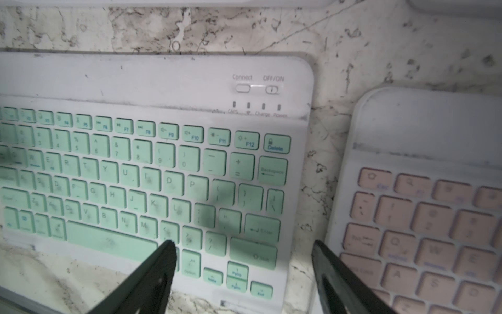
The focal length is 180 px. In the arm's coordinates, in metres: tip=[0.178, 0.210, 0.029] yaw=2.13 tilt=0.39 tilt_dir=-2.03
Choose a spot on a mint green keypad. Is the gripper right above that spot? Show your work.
Mint green keypad: at (103, 125)
Spot straight below the gripper: (252, 231)
Gap right in the image ≈ -0.107 m
Gap up in the image ≈ 0.063 m
Image right, in the arm's axes = (cos(yaw), sin(yaw)) = (cos(2.13), sin(2.13)) = (-0.531, 0.848)
Image up, in the arm's axes = (-sin(yaw), cos(yaw)) = (-0.848, -0.531)
Move = gap right * image right + gap up * image up = -0.107 * (-0.531, 0.848) + 0.063 * (-0.848, -0.531) = (0.003, -0.124) m
New position = tip + move = (0.178, 0.210) + (0.003, -0.124) = (0.181, 0.086) m
Distance to move = sqrt(0.003^2 + (-0.124)^2) = 0.124 m
Lined up (within 0.02 m)? 0.124 >= 0.02, so no
